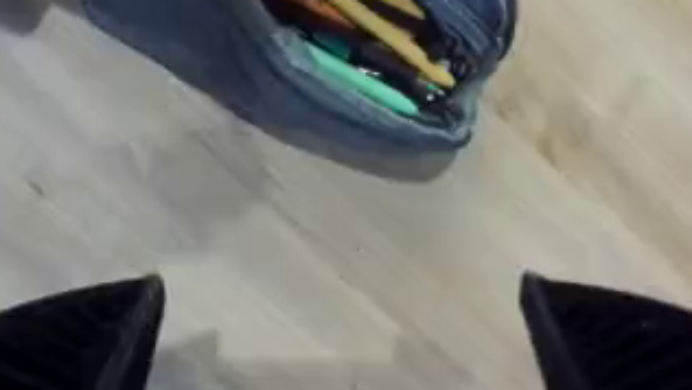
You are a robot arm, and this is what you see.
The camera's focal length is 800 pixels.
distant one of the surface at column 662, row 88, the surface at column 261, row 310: surface at column 662, row 88
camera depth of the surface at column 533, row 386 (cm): 47.1
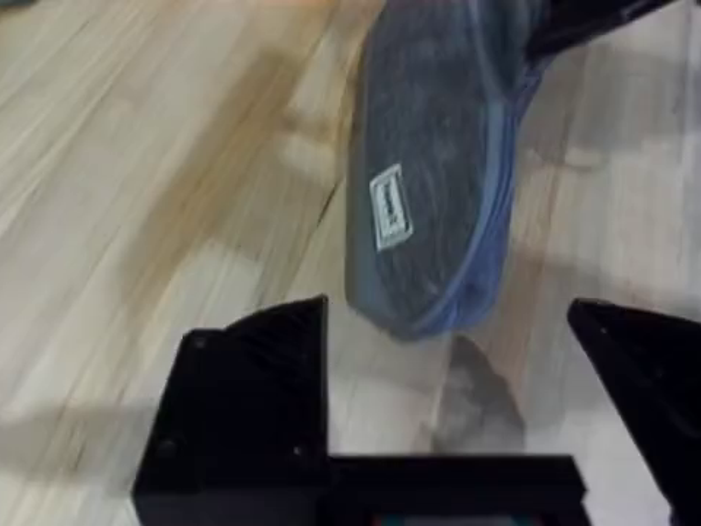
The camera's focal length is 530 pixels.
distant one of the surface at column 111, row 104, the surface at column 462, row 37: surface at column 111, row 104
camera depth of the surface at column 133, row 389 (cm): 24.0
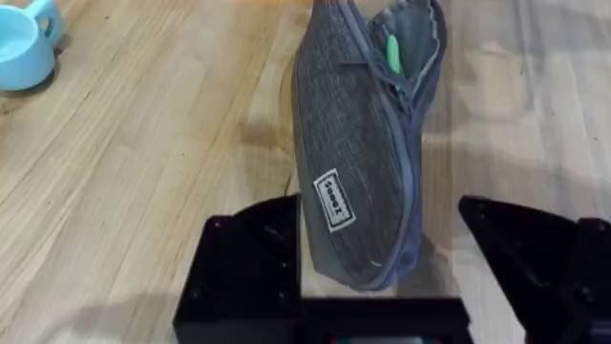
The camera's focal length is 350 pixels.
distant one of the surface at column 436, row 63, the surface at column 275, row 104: surface at column 275, row 104
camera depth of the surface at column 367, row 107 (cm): 20.8
